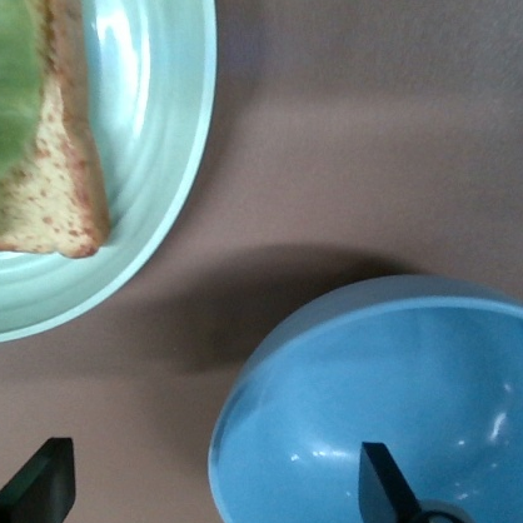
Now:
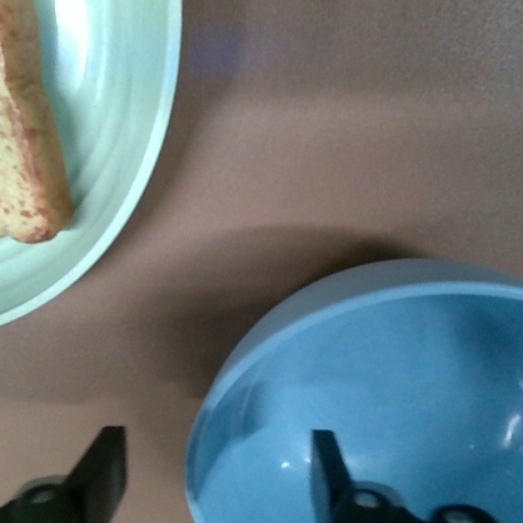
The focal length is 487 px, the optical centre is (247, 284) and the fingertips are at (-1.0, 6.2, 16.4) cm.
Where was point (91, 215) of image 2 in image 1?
[128, 234]
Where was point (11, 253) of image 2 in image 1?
[55, 266]
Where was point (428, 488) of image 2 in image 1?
[422, 482]
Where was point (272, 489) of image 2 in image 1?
[283, 481]
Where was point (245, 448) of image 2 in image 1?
[261, 441]
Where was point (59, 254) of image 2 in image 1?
[99, 267]
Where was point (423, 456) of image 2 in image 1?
[418, 451]
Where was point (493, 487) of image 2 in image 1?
[481, 479]
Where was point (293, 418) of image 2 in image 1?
[302, 416]
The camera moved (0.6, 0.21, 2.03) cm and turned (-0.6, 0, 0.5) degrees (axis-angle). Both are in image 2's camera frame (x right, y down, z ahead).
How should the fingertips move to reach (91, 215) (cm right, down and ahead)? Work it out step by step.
Same point in image 1: (128, 234)
Lens distortion: small
With the camera's turn undone = (128, 234) rotated by (0.6, 0, -0.5) degrees = (127, 230)
Parallax in x = 127 - 91 = 36 px
Pixels from centre = 127 - 247 = -120 px
Depth = (focal length * move right - pixels from centre * move ahead) / parallax = (487 * 0.6 - (-120) * 2.03) / 36 = (292.2 - (-243.6)) / 36 = 535.8 / 36 = 14.9 cm
Right of the camera = (x - centre x) * depth / focal length = (91 - 247) * 14.9 / 487 = -4.8 cm
Down from the camera = (y - centre y) * depth / focal length = (215 - 284) * 14.9 / 487 = -2.1 cm
From the fingertips = (right, down, depth) - fingertips = (-4.8, -2.1, 14.9) - (-1.0, 6.2, 16.4) = (-3.8, -8.3, -1.5) cm
Between the fingers? no
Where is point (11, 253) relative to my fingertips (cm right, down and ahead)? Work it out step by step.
Same point in image 1: (55, 266)
Lens distortion: small
With the camera's turn undone = (55, 266) rotated by (0.6, 0, -0.5) degrees = (55, 263)
Parallax in x = 55 - 11 = 44 px
Pixels from centre = 55 - 247 = -192 px
Depth = (focal length * move right - pixels from centre * move ahead) / parallax = (487 * 0.6 - (-192) * 2.03) / 44 = (292.2 - (-389.76)) / 44 = 681.96 / 44 = 15.5 cm
Right of the camera = (x - centre x) * depth / focal length = (11 - 247) * 15.5 / 487 = -7.5 cm
Down from the camera = (y - centre y) * depth / focal length = (253 - 284) * 15.5 / 487 = -1.0 cm
From the fingertips = (right, down, depth) - fingertips = (-7.5, -1.0, 15.5) - (-1.0, 6.2, 16.4) = (-6.5, -7.2, -0.9) cm
Between the fingers? no
